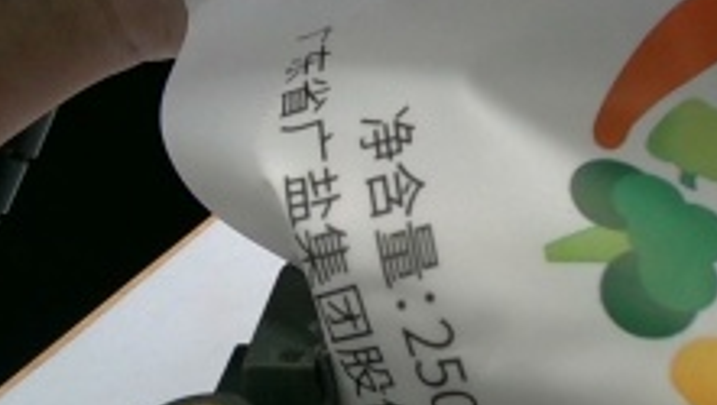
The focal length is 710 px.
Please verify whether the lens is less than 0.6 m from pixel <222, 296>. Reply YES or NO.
YES.
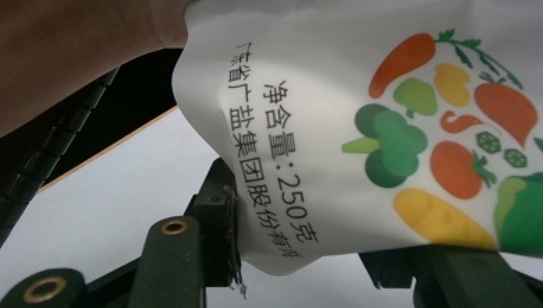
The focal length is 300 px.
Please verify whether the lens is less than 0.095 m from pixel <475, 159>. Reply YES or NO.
YES.
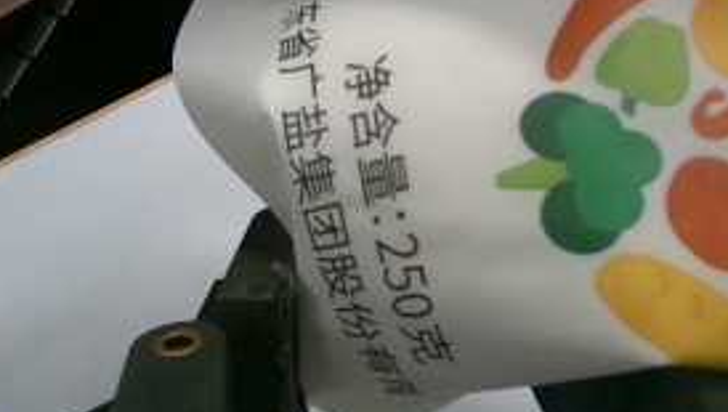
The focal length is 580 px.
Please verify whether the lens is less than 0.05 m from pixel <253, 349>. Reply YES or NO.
NO.
